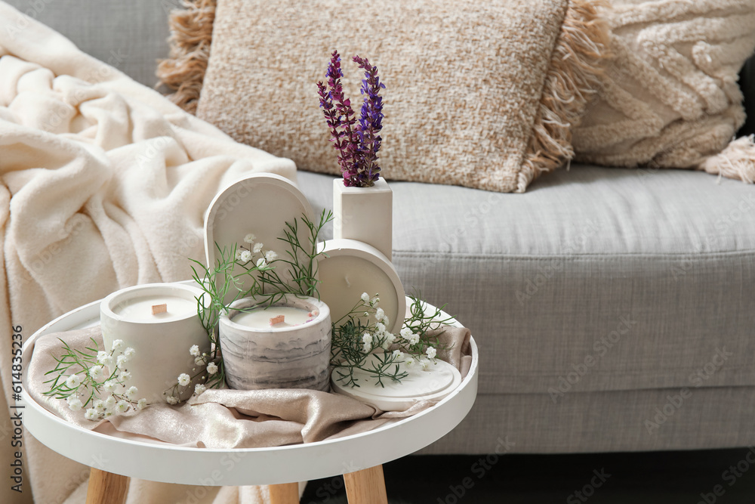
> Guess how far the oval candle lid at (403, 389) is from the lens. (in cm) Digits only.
89.3
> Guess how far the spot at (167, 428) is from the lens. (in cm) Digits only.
84.6
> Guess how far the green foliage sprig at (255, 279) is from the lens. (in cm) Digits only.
91.1
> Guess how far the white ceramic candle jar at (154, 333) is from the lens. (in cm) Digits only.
86.4
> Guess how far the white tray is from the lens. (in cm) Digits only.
80.7
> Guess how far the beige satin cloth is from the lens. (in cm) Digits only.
85.6
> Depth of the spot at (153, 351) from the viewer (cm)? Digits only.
86.8
